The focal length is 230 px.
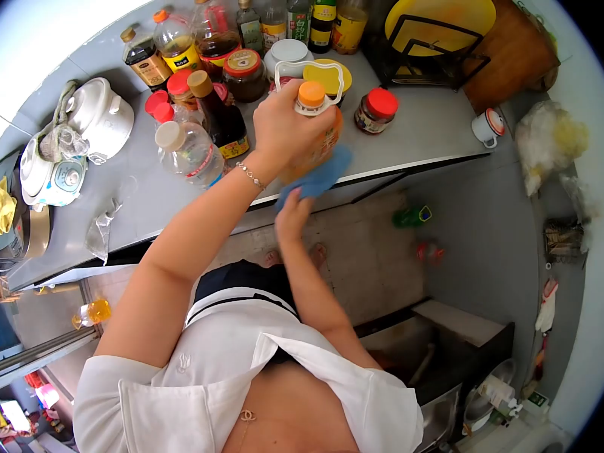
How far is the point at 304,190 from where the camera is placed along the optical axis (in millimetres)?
409

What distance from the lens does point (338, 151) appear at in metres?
0.44

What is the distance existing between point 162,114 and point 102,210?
0.42 meters

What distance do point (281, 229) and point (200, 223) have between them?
18.9 centimetres

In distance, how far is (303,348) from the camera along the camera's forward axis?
20.6 cm

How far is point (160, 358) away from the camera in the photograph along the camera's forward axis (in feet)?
0.54

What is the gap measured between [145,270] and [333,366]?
0.22 m

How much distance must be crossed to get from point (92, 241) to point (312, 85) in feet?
2.31

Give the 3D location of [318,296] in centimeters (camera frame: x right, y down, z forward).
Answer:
(2.8, 12.0, 38.6)

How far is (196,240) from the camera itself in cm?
24.9

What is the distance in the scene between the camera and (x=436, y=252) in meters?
1.07

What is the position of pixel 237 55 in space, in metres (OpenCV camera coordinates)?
(-0.138, -0.390, 0.406)

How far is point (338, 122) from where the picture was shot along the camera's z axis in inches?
11.31

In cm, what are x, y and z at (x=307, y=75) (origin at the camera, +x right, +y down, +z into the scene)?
(1.7, -31.4, 41.0)

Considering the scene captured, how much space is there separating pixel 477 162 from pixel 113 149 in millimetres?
1259

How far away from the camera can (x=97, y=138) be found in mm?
391

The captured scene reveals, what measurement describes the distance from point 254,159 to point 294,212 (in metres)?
0.17

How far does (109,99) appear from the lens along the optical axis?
1.170ft
